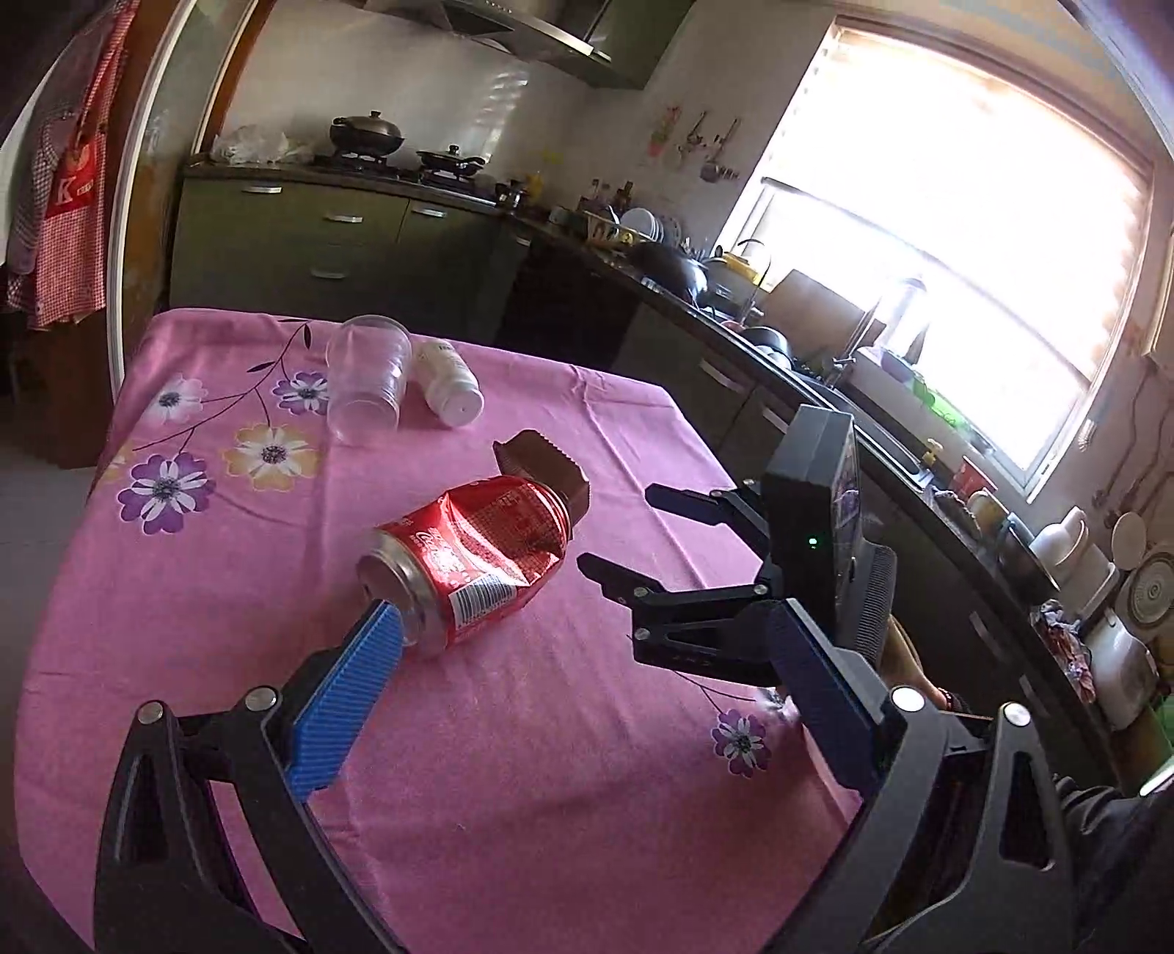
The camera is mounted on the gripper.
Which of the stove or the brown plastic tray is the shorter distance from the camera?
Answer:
Pretty sure it's the brown plastic tray.
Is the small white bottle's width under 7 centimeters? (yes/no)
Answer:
Yes.
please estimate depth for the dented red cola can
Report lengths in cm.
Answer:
About 20.0 centimeters from the camera.
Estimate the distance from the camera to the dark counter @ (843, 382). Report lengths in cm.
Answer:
117.2 centimeters from the camera.
